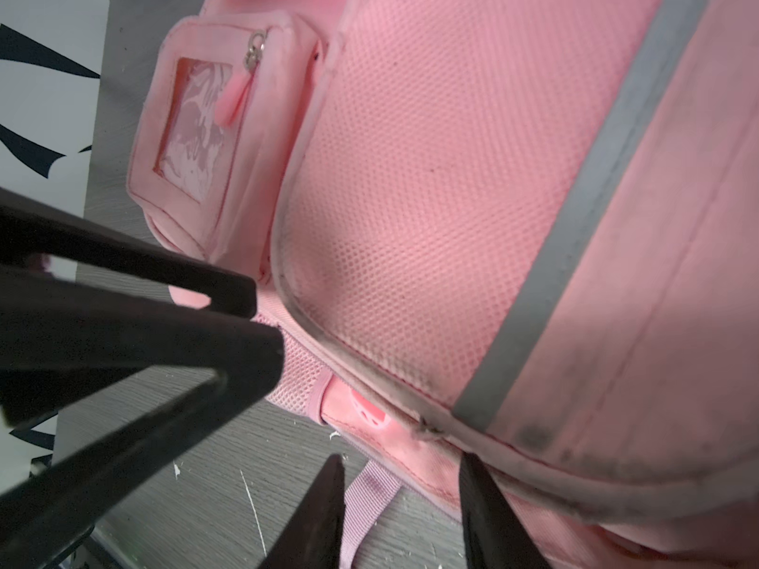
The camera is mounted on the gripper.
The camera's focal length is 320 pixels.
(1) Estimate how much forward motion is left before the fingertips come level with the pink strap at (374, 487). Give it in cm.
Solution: 6.2
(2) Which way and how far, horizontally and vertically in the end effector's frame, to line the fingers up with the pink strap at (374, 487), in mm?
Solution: 17 left and 104 down
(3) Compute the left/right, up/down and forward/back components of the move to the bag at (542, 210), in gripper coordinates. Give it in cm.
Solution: 3.6 right, 6.7 up and 1.8 forward
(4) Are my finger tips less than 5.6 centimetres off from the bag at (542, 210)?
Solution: no
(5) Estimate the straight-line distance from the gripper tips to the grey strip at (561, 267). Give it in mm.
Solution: 69
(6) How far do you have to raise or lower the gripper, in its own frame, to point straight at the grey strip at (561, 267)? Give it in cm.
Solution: 5.7 up
